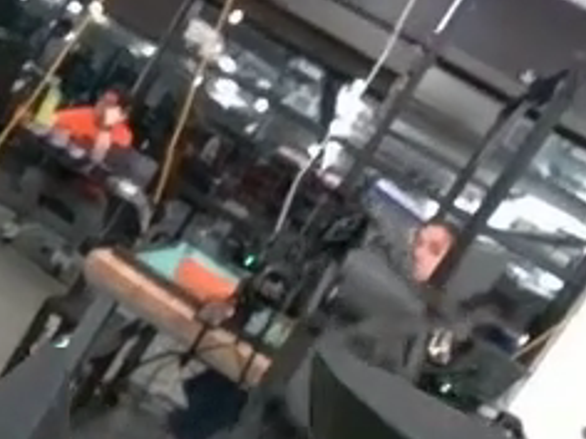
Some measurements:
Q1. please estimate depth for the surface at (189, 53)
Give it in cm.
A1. 480.4

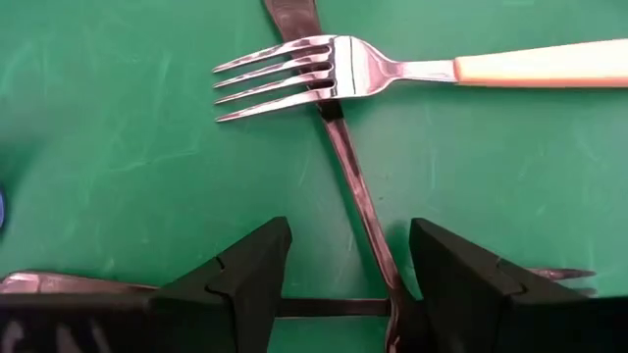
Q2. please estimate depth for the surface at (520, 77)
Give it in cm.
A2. 11.8

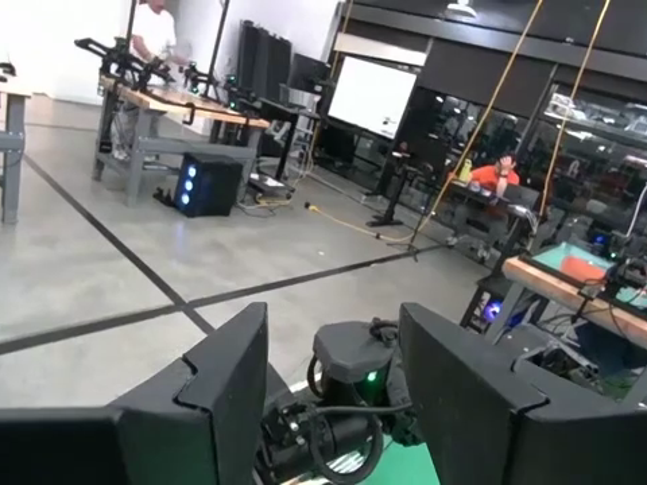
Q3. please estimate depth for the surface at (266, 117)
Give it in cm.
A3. 387.6

